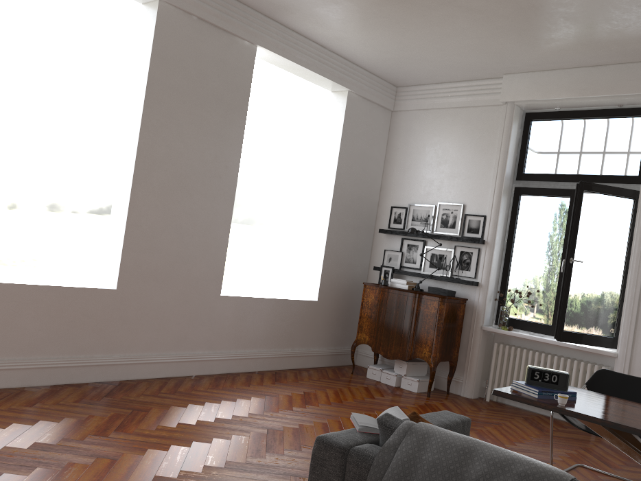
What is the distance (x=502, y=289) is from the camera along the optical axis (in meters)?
7.63

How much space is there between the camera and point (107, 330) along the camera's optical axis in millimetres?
5688

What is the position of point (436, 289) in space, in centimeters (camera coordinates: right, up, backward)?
(143, -60, -754)

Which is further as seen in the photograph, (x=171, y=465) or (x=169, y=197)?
(x=169, y=197)

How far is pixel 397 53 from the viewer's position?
7318 mm

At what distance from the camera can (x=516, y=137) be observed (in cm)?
767

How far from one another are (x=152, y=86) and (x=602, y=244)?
5.00m

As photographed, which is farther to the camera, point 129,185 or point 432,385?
point 432,385

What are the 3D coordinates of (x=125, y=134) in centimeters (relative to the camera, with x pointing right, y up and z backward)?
(-190, 103, -592)

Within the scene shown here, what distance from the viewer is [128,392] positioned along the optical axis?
5.46m

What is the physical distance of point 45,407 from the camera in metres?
4.68

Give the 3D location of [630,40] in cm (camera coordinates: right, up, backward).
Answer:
(303, 196, -602)

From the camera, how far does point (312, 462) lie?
2837 millimetres

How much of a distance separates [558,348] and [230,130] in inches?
180

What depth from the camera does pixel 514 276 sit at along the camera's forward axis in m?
7.58

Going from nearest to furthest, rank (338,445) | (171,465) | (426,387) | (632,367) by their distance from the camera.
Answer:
(338,445) → (171,465) → (632,367) → (426,387)

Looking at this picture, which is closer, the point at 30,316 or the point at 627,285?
the point at 30,316

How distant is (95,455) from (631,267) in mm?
5496

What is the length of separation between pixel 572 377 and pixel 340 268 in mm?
3123

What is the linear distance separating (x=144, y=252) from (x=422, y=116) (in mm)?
4372

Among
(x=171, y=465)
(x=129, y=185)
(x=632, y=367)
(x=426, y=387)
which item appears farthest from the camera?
(x=426, y=387)

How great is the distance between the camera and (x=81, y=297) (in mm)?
5464

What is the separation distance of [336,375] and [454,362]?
1.47m
